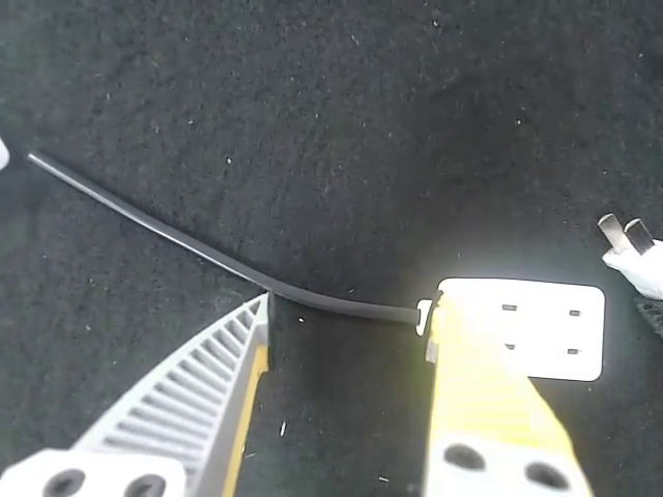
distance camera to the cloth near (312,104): 16.4 centimeters
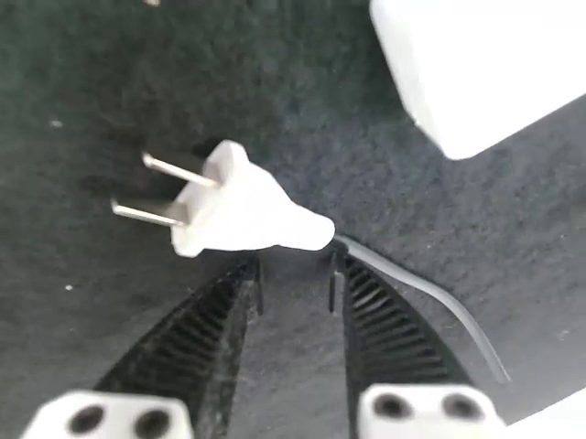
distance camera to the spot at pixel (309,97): 8.3 centimeters
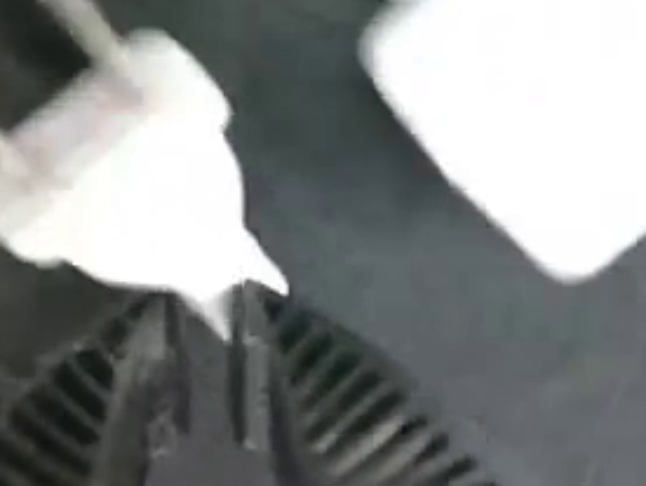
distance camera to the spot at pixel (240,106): 11.7 centimeters
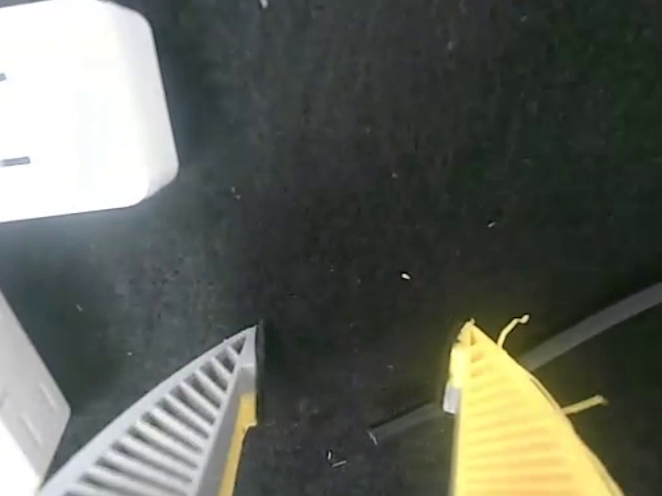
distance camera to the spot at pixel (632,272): 12.4 centimeters
